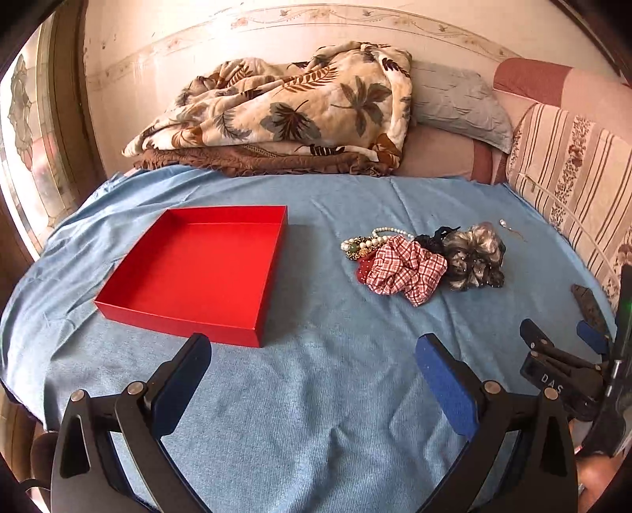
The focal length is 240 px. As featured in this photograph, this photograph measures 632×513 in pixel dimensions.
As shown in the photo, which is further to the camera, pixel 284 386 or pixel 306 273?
pixel 306 273

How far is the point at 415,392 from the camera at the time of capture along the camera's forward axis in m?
0.191

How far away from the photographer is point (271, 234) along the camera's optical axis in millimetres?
383

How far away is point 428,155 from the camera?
583 mm

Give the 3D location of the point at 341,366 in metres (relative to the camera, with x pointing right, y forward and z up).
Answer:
(0.026, 0.217, -0.098)

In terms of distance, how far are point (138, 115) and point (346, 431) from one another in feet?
4.300

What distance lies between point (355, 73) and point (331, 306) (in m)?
0.570

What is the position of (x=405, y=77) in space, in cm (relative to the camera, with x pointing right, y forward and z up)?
(22.5, 43.5, 46.3)

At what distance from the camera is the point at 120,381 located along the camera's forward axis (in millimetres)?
178

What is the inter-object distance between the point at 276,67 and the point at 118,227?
2.345 feet

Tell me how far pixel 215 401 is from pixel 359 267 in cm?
22.9

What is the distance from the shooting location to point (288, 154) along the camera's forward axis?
56.7 cm

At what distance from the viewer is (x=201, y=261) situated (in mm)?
334

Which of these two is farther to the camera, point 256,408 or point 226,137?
point 226,137

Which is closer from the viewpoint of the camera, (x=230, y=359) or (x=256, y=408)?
(x=256, y=408)

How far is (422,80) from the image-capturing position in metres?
0.491

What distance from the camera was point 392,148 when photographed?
55.7 centimetres

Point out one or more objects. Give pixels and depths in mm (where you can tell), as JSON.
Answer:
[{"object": "red tray", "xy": [198, 272], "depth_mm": 314}, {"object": "pearl necklace", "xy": [369, 241]}, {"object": "checked scrunchie", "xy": [407, 268], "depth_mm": 256}]
